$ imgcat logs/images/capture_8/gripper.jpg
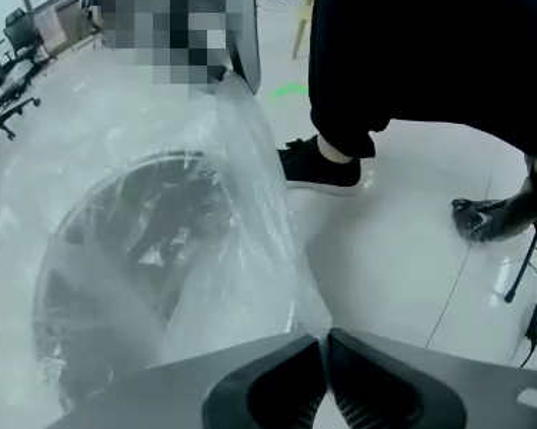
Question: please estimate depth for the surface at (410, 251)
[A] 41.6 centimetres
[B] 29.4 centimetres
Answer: A

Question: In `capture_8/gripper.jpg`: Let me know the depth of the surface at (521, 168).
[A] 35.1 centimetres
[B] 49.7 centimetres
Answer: B

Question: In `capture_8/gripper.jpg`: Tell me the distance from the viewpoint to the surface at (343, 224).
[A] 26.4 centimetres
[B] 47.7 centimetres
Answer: B

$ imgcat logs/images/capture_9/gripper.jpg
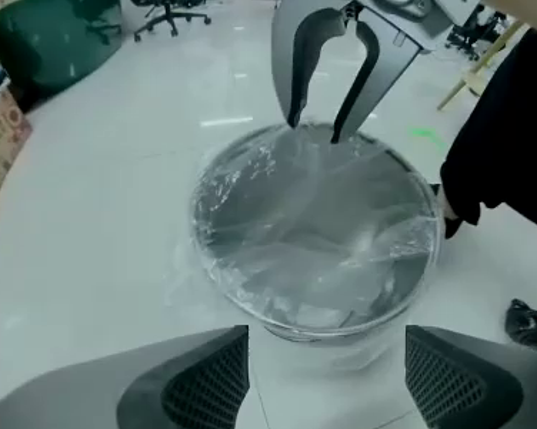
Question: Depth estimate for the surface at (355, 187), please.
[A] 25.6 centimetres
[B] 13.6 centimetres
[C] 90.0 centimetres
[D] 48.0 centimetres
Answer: A

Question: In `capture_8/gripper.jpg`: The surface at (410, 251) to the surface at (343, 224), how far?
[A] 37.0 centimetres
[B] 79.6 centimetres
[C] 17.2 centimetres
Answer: C

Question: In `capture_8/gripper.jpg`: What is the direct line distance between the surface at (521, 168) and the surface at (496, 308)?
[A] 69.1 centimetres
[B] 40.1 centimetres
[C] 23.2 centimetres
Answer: A

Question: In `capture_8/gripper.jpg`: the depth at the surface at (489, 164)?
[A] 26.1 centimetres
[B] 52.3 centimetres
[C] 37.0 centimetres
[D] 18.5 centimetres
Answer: B

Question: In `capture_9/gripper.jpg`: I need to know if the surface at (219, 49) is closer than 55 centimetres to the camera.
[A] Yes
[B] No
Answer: B

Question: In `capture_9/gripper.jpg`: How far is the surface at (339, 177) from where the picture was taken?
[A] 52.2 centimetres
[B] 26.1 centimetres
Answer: B

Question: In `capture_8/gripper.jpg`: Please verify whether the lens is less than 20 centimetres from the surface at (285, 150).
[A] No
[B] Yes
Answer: A

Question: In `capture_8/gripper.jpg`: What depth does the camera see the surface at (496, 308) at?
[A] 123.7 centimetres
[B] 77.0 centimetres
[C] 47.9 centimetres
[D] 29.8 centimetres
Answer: D

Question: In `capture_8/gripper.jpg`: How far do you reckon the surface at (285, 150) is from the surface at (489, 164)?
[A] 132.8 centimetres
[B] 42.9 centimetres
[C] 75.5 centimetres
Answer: C

